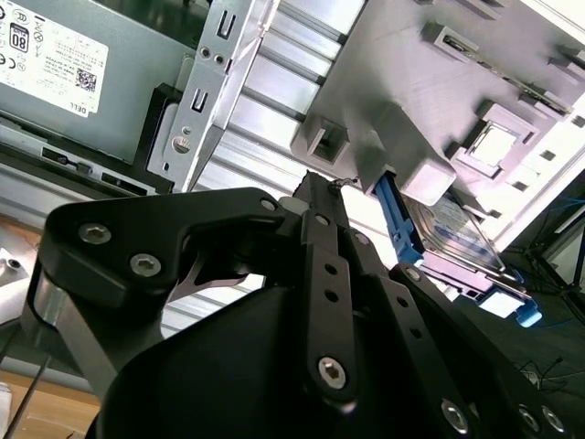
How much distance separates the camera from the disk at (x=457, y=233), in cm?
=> 29.2
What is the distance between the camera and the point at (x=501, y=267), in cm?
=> 28.1
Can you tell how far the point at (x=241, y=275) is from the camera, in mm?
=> 111
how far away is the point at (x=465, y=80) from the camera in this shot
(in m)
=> 0.327
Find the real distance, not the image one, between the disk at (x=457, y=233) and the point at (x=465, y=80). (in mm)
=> 144
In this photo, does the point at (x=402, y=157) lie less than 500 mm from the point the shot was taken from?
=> yep
